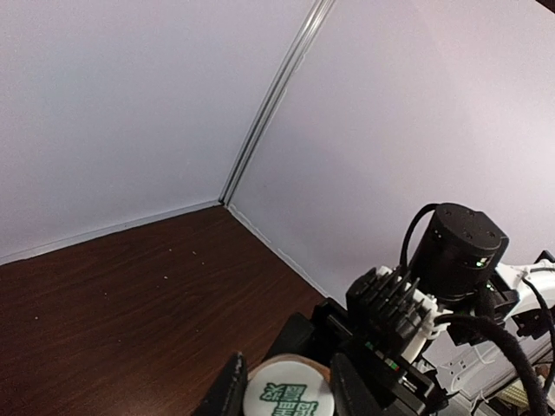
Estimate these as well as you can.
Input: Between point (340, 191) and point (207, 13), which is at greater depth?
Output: Point (340, 191).
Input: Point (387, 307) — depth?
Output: ~4 inches.
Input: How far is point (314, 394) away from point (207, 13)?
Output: ~24 inches.
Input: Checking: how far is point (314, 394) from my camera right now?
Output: ~3 inches.
